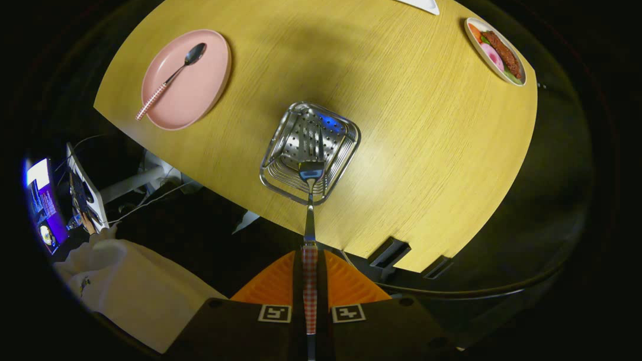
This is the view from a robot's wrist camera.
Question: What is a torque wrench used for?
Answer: Tightening bolts to a set torque.

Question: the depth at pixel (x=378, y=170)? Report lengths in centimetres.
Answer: 26.8 cm

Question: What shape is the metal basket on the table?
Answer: The metal basket is roughly square with rounded corners.

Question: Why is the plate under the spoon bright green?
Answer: It isn't green; it's pink.

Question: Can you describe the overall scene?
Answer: A gripper is holding a fork above a light wooden table. Under the fork is a metal basket, and around the table are a plate with a spoon on it and a dish of food. The area beyond the table is mostly dark, with a lit screen off to the left.

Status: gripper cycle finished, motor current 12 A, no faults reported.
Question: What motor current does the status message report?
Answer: The reported motor current is 12 A.

